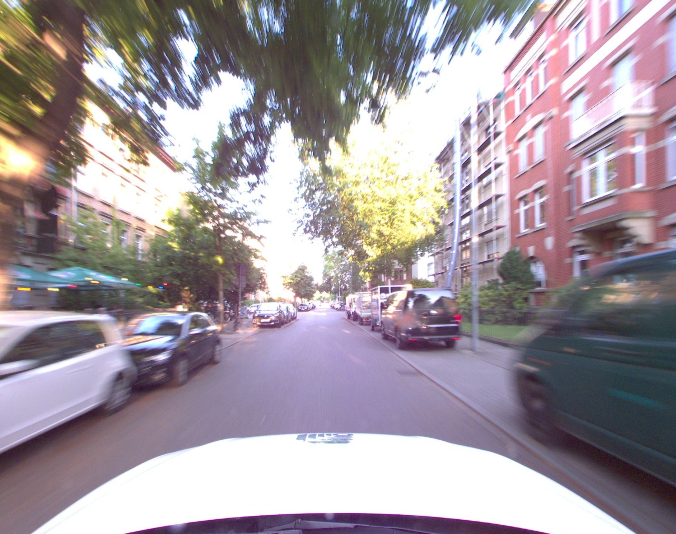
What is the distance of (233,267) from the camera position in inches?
794

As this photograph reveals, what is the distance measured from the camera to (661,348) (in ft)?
7.99

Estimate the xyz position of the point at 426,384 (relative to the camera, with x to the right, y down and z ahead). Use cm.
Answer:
(164, 219, 644)

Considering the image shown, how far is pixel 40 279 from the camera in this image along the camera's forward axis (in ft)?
19.6

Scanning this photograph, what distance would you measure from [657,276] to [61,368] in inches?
224

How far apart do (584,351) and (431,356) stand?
6865mm

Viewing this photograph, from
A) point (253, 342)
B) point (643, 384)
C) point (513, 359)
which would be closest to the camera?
point (643, 384)

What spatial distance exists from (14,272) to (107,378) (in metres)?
2.36

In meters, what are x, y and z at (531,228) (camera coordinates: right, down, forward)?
(10.99, -2.05, 20.87)

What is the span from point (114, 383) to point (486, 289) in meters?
18.4

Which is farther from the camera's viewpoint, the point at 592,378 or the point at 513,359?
the point at 513,359

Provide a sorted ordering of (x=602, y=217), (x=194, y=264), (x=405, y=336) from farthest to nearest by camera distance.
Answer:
(x=194, y=264), (x=602, y=217), (x=405, y=336)

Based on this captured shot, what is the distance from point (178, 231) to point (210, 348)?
544 inches

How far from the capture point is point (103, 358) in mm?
4502

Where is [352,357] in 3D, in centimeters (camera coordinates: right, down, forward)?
(36, 250, 948)

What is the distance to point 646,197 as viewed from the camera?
44.8ft

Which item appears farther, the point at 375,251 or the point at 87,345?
the point at 375,251

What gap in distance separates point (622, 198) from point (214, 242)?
57.5 ft

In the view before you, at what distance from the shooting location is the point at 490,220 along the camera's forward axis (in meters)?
26.1

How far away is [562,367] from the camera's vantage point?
11.0 ft

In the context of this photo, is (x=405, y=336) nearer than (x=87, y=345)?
No

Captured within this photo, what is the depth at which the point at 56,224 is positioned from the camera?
20.4ft

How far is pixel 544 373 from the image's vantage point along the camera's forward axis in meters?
3.65
